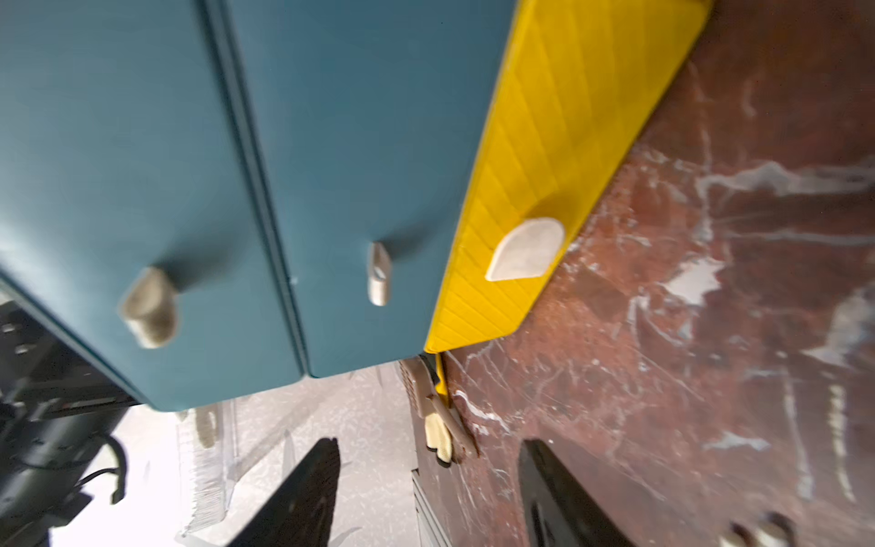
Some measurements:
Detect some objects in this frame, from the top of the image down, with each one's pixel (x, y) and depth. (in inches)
blue drawer cabinet: [369, 117]; 3.7 in
blue drawer cabinet: [120, 153]; 3.2 in

